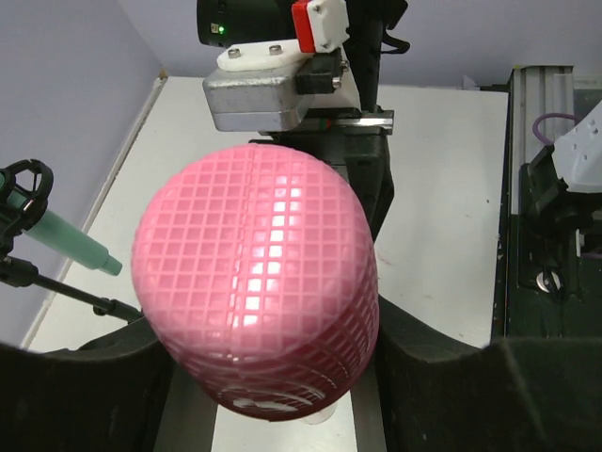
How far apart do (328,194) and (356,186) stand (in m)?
0.15

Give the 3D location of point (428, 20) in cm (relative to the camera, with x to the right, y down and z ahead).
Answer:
(20.9, -35.2, 61.1)

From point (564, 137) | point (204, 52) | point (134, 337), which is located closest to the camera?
point (134, 337)

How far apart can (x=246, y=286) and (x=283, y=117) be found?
0.366 ft

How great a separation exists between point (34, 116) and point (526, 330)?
0.81 meters

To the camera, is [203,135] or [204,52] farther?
[204,52]

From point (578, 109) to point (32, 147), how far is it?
2.959 feet

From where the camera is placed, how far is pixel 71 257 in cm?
41.6

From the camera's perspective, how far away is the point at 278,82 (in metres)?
0.15

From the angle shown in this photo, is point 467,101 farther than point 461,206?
Yes

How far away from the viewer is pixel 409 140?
0.64m

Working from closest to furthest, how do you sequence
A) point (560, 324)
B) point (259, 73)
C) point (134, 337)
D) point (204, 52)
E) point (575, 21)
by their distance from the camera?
point (134, 337) < point (259, 73) < point (560, 324) < point (575, 21) < point (204, 52)

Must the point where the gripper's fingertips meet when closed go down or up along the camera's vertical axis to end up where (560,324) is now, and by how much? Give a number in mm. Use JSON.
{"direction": "down", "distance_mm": 103}

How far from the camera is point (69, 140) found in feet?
2.17

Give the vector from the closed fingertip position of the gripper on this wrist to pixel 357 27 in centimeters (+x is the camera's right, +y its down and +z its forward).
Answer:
(4.0, -14.2, 7.4)

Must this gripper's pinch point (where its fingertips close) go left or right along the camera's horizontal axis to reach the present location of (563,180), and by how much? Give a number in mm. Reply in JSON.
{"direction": "right", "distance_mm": 289}

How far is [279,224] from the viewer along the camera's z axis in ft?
0.22

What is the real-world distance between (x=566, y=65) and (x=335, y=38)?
2.246 feet

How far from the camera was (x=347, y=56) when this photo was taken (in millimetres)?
228

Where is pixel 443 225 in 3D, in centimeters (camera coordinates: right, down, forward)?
(21.4, -0.7, 56.3)

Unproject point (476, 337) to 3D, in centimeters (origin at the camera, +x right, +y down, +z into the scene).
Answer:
(23.1, 14.3, 48.8)

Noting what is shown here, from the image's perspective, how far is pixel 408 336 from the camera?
0.09 metres

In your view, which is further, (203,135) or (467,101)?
(203,135)

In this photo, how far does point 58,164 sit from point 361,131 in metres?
0.65

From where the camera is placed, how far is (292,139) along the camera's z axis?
213mm

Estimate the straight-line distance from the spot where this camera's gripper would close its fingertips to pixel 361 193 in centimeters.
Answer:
9.5

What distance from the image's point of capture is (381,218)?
0.29 m
